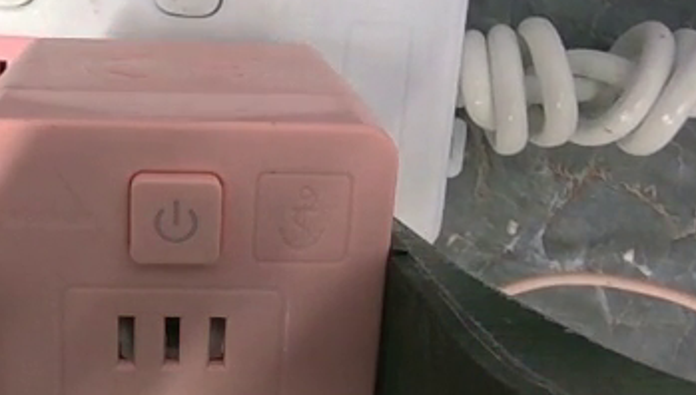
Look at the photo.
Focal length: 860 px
Query: Could you estimate how much farther the point at (661, 122) is from the camera than the point at (391, 374) in m? Just the number.
Result: 0.078
Query: How much distance separates the camera from the point at (292, 158) in m? Just the number.
Result: 0.112
Query: I'm trying to figure out how much farther back the point at (391, 48) is than the point at (361, 302). Any idea in m? Just the number.
Result: 0.071
Query: Please compute the straight-line distance between the point at (90, 136) and the point at (391, 48). I need it in m. Just the number.
Result: 0.099
Query: Depth reading at the point at (349, 360) in m? Just the number.
Result: 0.123
Query: Given 0.22 m, is the point at (90, 136) nearer the camera than that?
Result: Yes
